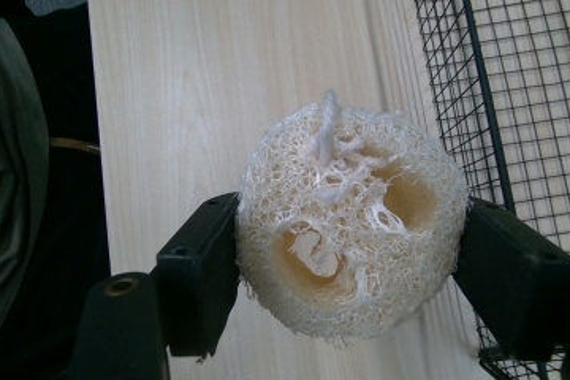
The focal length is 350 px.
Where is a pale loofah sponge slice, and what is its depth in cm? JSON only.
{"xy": [352, 212], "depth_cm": 8.1}
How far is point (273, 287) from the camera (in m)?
0.09
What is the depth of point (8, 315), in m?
0.31
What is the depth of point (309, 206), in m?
0.08
